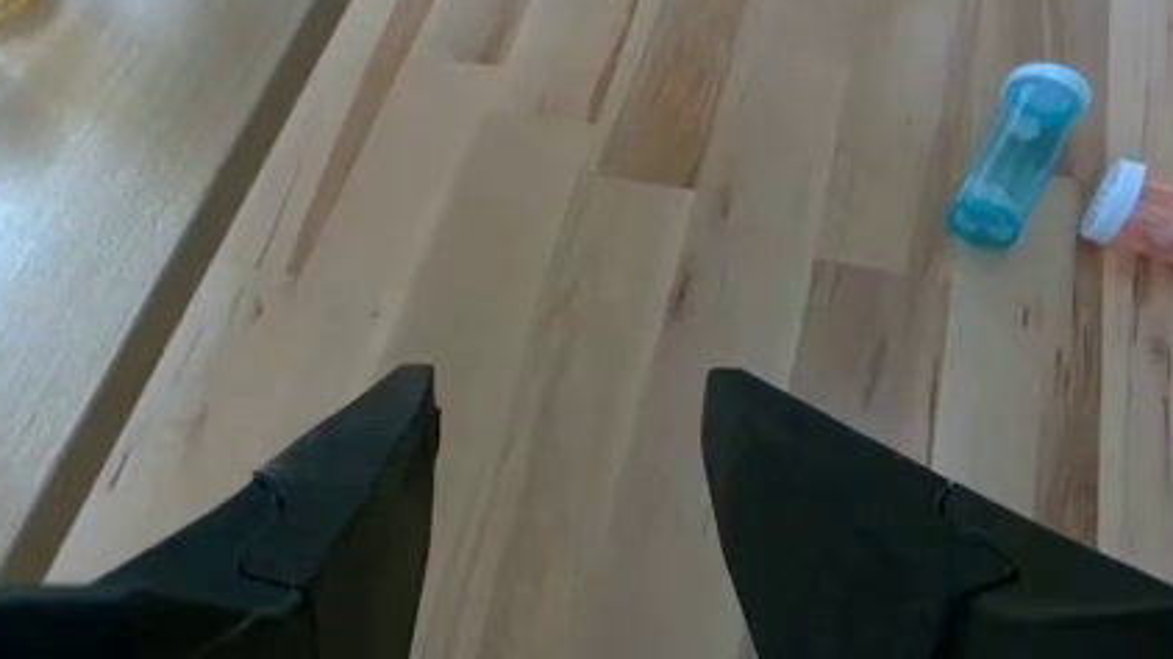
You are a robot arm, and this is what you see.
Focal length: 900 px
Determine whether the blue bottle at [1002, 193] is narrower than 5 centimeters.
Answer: Yep
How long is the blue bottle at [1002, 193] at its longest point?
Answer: Roughly 6.6 centimeters
